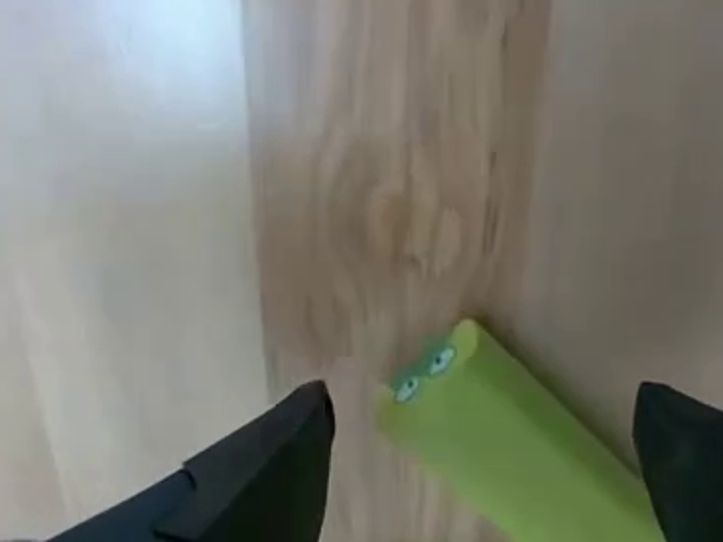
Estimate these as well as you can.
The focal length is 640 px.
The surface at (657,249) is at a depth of 4.2 inches.
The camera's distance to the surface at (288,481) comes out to 3.2 inches.
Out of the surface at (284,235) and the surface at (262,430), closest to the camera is the surface at (262,430).
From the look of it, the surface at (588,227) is 4.2 inches from the camera.
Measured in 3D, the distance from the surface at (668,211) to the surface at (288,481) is 3.0 inches.
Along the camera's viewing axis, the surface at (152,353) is 4.7 inches out.
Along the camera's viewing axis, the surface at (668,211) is 4.1 inches out.
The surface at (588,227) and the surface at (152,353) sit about 3.2 inches from each other.
